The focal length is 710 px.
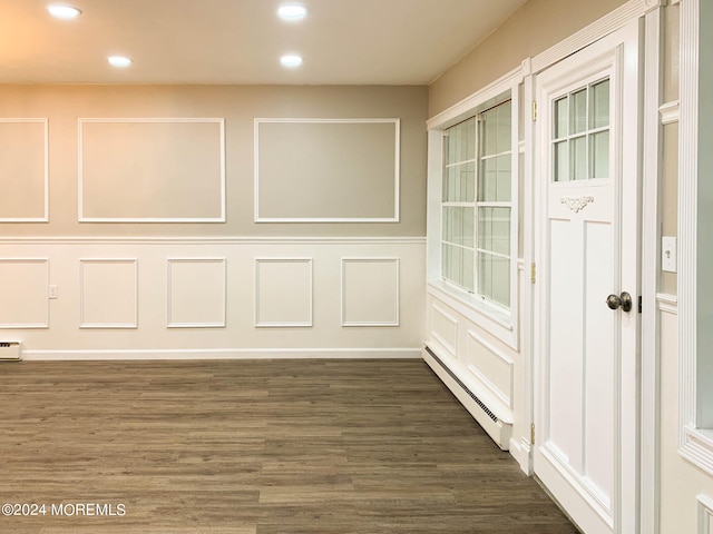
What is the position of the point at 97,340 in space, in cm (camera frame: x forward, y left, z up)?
(608, 222, -64)

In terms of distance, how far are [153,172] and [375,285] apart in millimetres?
2132

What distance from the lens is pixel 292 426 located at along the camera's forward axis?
4195mm

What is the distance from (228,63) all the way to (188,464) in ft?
9.57

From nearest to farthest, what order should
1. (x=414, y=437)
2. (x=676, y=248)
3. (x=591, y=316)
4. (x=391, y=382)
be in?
(x=676, y=248) < (x=591, y=316) < (x=414, y=437) < (x=391, y=382)

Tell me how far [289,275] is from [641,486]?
163 inches

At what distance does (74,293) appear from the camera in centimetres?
605

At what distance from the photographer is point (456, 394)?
15.8 feet

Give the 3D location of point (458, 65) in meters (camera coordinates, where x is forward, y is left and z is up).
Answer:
(5.00, -0.72, 1.43)

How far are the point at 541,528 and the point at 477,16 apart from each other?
8.57ft

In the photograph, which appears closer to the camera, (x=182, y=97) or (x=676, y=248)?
(x=676, y=248)

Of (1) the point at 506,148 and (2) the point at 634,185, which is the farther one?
(1) the point at 506,148

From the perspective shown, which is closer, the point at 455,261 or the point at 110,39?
the point at 110,39

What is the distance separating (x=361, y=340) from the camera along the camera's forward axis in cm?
619

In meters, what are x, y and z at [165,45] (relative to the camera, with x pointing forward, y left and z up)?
(4.54, 1.22, 1.42)

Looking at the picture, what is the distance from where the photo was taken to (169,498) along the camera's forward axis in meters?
3.14

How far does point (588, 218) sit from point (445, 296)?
2760mm

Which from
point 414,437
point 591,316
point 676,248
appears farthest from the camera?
point 414,437

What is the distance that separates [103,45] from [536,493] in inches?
146

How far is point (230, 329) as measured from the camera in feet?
20.1

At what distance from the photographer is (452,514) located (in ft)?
9.84

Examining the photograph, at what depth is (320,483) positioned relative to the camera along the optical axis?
3.33m

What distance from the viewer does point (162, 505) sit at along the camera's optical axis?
3070mm
